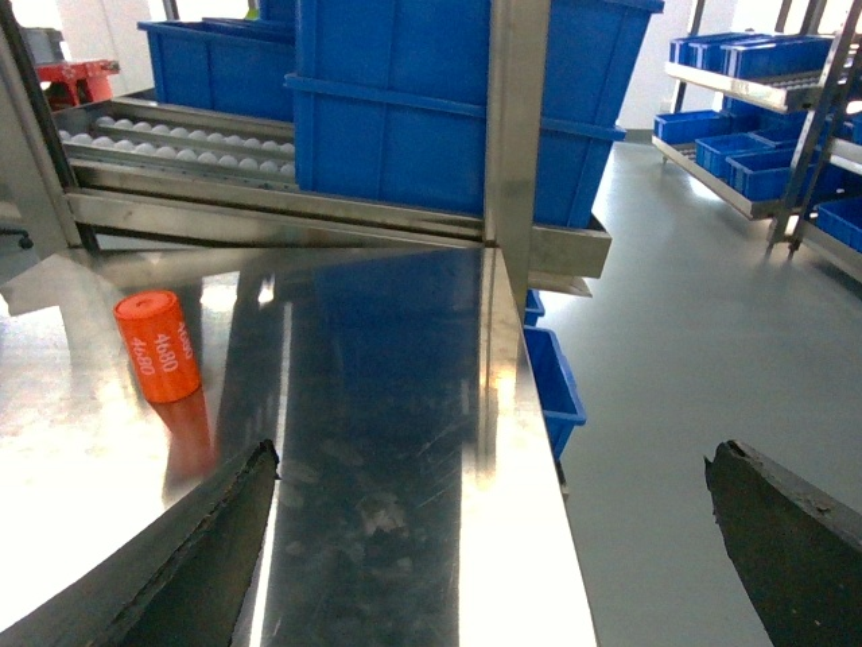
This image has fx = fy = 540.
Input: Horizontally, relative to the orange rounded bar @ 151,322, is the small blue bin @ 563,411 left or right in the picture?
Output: right
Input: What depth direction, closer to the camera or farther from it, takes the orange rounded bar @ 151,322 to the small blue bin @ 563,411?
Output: farther
